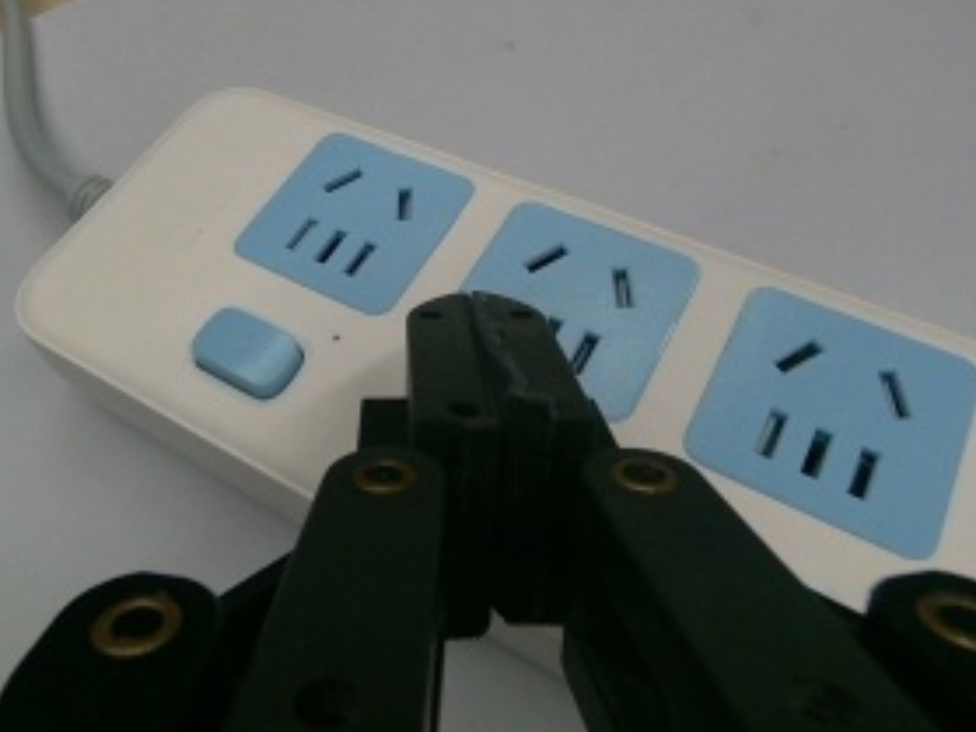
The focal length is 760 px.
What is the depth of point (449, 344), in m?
0.092
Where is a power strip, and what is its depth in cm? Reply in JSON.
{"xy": [886, 443], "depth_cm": 10.6}
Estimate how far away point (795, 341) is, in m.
0.115
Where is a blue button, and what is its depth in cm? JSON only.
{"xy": [250, 351], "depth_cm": 12.4}
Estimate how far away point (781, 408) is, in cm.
11.0
